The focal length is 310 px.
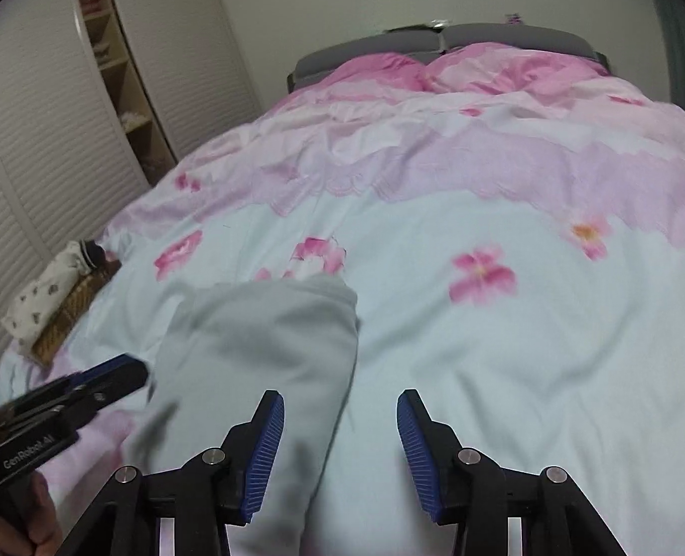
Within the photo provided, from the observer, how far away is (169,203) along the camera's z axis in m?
0.568

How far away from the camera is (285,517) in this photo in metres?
0.123

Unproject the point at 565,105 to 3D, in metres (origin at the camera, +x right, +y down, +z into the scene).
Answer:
(0.366, -0.303, 0.353)

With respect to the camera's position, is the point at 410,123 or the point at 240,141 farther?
the point at 240,141

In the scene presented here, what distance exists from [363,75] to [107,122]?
1.216m

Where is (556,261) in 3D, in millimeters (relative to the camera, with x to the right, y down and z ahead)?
(151, -16, 182)

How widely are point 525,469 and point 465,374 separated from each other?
0.203 feet

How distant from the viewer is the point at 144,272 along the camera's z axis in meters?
0.324

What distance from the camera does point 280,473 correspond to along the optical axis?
141mm

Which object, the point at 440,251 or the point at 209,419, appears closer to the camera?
the point at 209,419

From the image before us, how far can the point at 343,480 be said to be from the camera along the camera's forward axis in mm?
135

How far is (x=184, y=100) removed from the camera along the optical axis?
4.743 feet

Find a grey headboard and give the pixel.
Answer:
(486, 35)

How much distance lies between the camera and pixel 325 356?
186mm

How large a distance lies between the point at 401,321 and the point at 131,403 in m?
0.250

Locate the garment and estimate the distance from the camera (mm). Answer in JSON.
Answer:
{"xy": [265, 351], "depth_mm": 189}

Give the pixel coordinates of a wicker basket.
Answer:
(70, 311)

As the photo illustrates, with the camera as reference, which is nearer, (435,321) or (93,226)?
(435,321)

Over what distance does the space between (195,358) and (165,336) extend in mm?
68

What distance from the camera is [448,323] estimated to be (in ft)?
0.573
